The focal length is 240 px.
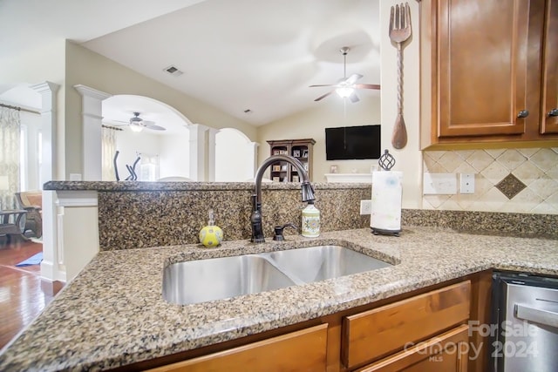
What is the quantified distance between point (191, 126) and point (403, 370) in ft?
14.8

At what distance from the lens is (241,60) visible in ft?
11.4

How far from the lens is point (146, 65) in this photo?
321cm

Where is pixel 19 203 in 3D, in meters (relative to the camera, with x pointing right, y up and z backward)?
(-5.28, -0.35, -4.85)

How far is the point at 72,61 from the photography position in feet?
8.40

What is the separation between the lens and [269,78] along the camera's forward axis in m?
4.20

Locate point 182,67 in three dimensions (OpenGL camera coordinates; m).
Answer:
(-1.37, 1.69, -3.39)

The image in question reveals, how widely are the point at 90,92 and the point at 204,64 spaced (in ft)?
4.81

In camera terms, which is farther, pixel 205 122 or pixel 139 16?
pixel 205 122

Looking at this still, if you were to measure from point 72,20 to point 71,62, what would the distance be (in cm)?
49

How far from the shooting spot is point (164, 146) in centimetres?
796

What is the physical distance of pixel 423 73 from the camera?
1244 millimetres

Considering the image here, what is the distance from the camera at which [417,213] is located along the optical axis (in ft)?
4.46

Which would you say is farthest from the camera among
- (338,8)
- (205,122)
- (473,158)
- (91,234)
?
(205,122)

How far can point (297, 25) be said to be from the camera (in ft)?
9.93

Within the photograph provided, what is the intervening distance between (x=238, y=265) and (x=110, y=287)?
424mm

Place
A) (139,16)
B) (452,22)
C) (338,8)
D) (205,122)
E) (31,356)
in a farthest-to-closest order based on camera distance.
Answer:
(205,122)
(338,8)
(139,16)
(452,22)
(31,356)

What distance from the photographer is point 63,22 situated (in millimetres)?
2234

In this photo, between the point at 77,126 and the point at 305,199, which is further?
the point at 77,126

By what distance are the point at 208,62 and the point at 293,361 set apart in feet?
12.2

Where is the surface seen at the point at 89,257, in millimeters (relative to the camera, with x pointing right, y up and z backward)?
(-671, -253, -845)

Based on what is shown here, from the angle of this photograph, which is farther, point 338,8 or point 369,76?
point 369,76

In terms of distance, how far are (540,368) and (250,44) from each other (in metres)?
3.67
